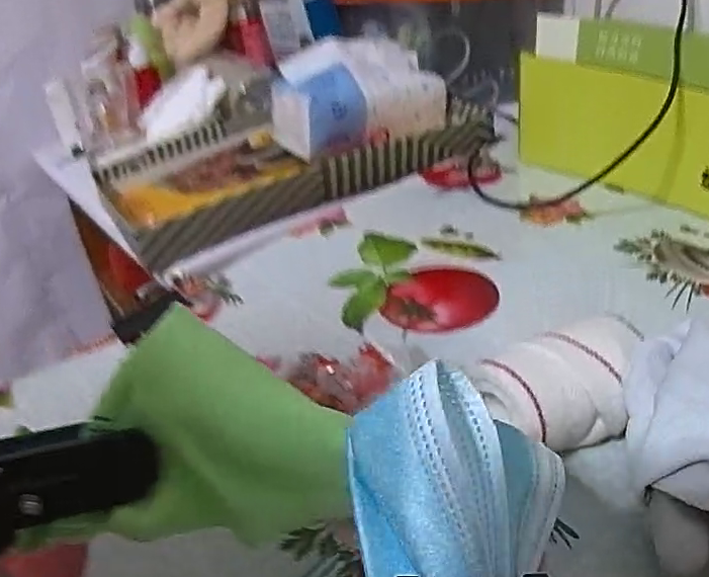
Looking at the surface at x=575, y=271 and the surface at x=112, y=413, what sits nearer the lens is the surface at x=112, y=413.
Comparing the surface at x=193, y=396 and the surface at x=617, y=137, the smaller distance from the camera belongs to the surface at x=193, y=396.
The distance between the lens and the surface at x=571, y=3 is 629mm.
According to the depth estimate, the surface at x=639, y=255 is 362mm from the camera.
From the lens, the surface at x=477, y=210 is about 437mm away.
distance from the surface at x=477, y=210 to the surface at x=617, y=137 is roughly 123mm
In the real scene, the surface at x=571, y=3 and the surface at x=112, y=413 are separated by 665mm, point to point.
